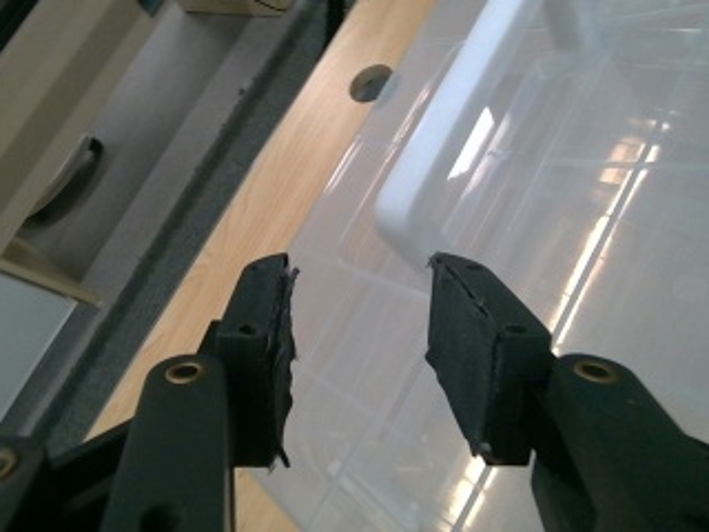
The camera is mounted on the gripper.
distance camera the spot at pixel [247, 80]
Roughly is fine. Answer in a sentence.
Answer:
The depth is 1.6 metres.
distance camera the spot at pixel [200, 209]
Roughly is fine. Answer in a sentence.
Answer:
The depth is 1.4 metres.
distance camera the spot at pixel [52, 264]
Roughly is fine. Answer in a sentence.
Answer:
The depth is 1.6 metres.
